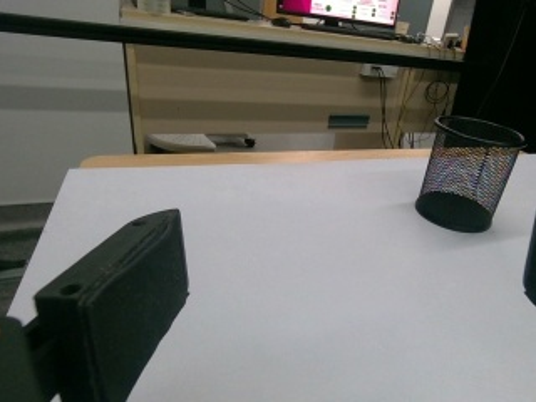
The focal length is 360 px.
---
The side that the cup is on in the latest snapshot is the right.
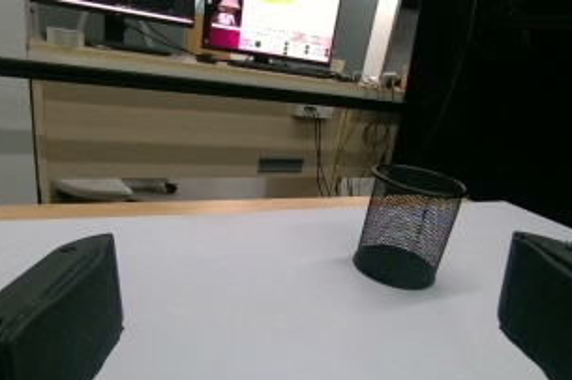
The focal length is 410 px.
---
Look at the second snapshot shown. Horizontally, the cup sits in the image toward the right.
